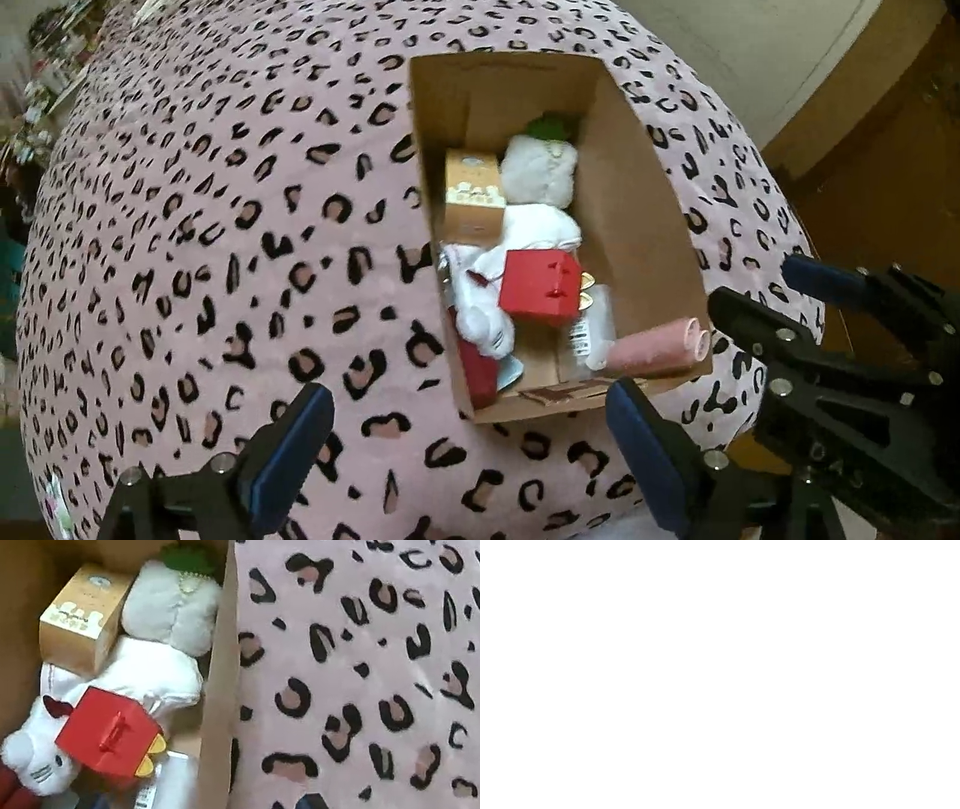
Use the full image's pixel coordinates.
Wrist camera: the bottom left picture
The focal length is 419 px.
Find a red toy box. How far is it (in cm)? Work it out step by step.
Pixel: (110, 735)
Endpoints: (95, 772), (132, 700)
Size in the image = √((132 − 95)² + (772 − 700)²) = 81 px
Physical size ≈ 5.1 cm
Depth = focal length × physical size ÷ size in the image = 419 × 5.1 ÷ 81 = 26.4 cm
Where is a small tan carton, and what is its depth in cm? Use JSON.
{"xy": [82, 618], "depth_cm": 28.3}
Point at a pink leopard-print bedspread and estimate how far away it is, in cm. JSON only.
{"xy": [379, 627], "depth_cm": 37.1}
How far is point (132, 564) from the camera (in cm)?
31.0
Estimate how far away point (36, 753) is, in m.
0.257
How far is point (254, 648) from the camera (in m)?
0.361
